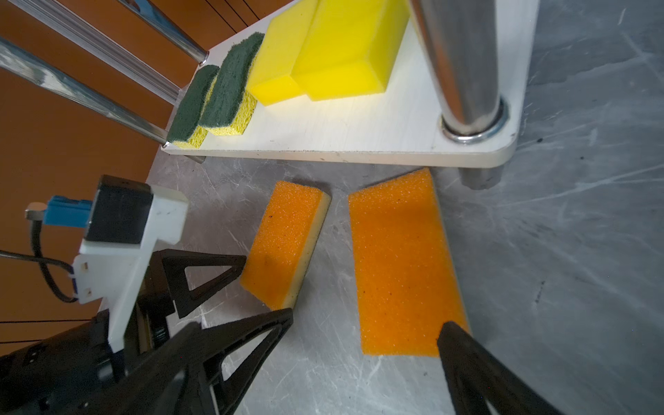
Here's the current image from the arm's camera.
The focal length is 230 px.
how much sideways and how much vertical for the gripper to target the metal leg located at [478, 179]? Right 10.6 cm; up 2.9 cm
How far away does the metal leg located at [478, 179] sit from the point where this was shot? ~15.7 cm
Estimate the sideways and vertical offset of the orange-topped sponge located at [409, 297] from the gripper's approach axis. Right 5.8 cm; down 3.5 cm
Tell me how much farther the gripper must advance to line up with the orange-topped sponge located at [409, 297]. ~4.8 cm
